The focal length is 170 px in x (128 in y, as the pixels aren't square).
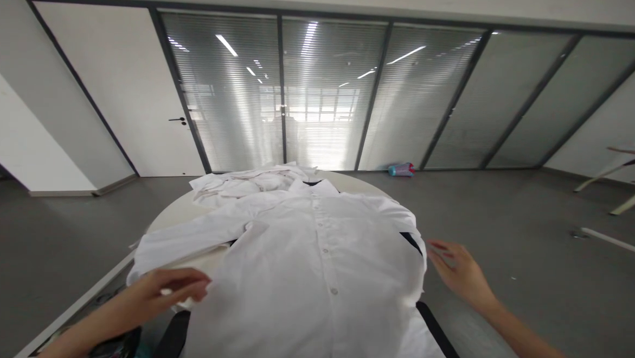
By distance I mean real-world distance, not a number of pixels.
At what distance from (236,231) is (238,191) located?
9.85 inches

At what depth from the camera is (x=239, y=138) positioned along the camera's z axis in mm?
2952

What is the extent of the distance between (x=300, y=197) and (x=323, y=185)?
12.1cm

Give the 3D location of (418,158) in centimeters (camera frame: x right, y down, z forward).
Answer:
(143.0, -39.1, 259.0)

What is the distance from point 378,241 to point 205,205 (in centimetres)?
56.0

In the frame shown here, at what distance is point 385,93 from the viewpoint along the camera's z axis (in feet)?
7.37

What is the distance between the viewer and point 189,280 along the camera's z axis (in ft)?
0.80

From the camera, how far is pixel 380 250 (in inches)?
16.11

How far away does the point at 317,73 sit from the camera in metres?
4.19

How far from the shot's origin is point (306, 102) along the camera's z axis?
498.2 cm

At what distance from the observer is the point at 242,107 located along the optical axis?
3.33 metres

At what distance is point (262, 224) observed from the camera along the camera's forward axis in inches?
18.49

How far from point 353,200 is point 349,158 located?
6.962ft

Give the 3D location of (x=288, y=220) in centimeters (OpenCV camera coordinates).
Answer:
(-8.7, 16.0, 50.1)

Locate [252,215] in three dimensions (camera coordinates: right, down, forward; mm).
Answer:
(-196, 146, 501)

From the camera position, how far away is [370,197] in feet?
2.06
